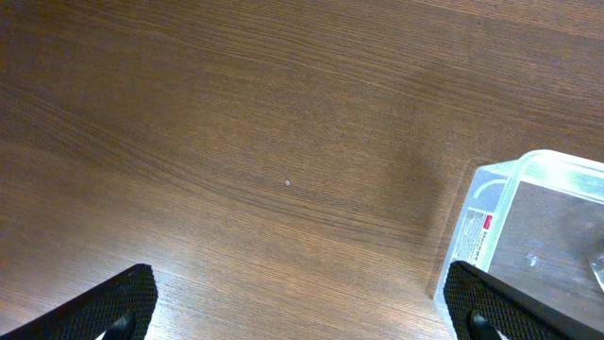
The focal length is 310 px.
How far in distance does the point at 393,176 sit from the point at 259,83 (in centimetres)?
18.8

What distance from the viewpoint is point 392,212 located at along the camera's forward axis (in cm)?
34.2

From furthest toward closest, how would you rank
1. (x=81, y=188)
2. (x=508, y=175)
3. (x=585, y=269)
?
(x=81, y=188)
(x=585, y=269)
(x=508, y=175)

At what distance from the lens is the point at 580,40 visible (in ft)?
1.062

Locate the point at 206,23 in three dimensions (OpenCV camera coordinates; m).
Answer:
(-0.118, -0.179, 0.369)

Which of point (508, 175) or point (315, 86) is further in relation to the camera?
point (315, 86)

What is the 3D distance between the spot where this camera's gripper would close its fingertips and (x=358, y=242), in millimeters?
262

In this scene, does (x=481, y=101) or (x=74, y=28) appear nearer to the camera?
(x=481, y=101)

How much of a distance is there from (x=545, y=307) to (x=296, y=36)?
351 millimetres

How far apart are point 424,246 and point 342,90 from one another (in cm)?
19.8

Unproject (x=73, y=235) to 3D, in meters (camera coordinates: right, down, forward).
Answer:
(-0.291, 0.082, 0.384)

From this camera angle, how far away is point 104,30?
0.383 m

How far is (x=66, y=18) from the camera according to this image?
389mm

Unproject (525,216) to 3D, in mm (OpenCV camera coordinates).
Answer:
(238, 49, 326)

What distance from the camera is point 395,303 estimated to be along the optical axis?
34.0 cm

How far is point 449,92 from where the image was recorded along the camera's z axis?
33.7 centimetres

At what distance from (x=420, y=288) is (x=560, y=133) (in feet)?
0.735

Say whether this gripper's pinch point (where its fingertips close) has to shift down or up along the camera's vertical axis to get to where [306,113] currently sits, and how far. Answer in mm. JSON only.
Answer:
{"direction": "up", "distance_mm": 99}

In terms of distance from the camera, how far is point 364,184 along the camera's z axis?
34.5cm

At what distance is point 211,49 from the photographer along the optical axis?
0.367 metres

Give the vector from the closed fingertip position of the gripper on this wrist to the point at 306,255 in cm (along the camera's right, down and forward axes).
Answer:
(0.4, 6.3, 25.7)

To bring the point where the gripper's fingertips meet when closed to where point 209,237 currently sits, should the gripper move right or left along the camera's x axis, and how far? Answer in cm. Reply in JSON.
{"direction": "left", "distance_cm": 11.0}

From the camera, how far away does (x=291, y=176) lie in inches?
13.97

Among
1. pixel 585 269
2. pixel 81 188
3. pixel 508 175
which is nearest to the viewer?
pixel 508 175

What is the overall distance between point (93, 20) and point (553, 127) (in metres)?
0.557

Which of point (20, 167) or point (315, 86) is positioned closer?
point (315, 86)

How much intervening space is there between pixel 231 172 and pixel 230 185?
0.051 ft
